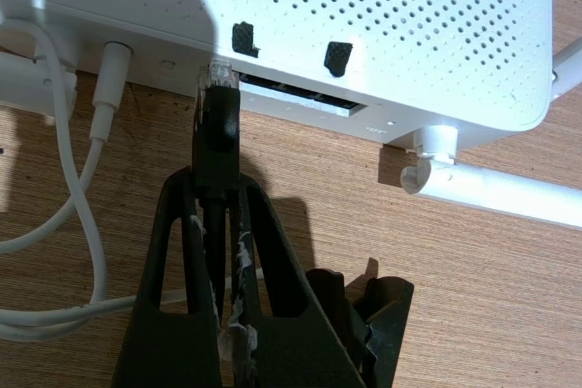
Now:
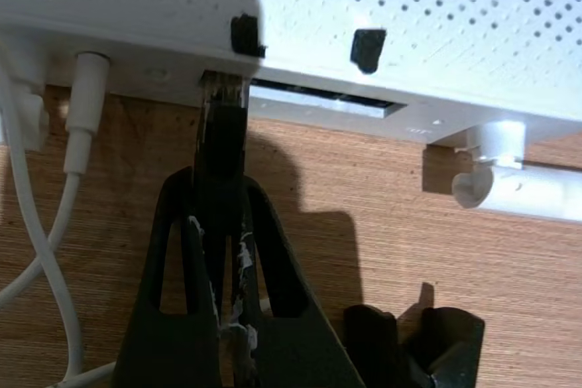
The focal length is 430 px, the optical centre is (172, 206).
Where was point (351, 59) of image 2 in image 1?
[324, 65]
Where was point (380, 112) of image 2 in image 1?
[346, 111]
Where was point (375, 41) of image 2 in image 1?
[344, 52]
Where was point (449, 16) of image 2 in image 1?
[401, 38]
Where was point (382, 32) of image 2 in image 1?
[349, 46]
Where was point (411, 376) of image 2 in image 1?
[354, 328]
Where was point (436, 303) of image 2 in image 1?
[379, 275]
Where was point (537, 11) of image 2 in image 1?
[467, 40]
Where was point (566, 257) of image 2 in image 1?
[485, 247]
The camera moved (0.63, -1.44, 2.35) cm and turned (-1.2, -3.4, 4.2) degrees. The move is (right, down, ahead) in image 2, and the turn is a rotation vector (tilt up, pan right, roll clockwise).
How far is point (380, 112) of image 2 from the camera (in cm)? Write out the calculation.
Match in image 1: (346, 111)
Lens distortion: small
Corrected for the turn = (346, 111) rotated by (1.2, 3.4, -4.2) degrees = (369, 85)
Parallax in y = 85 − 112 = -27 px
Pixels from centre = 85 − 206 = -121 px
Depth = (focal length × move down − pixels from centre × move ahead) / parallax = (430 × (-1.44) − (-121) × 2.35) / (-27) = (-619.2 − (-284.35)) / (-27) = -334.85 / (-27) = 12.4 cm
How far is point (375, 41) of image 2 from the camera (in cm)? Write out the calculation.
Match in image 1: (344, 52)
Lens distortion: small
Corrected for the turn = (344, 52) rotated by (1.2, 3.4, -4.2) degrees = (363, 24)
Parallax in y = 24 − 41 = -17 px
Pixels from centre = 24 − 206 = -182 px
Depth = (focal length × move down − pixels from centre × move ahead) / parallax = (430 × (-1.44) − (-182) × 2.35) / (-17) = (-619.2 − (-427.7)) / (-17) = -191.5 / (-17) = 11.3 cm
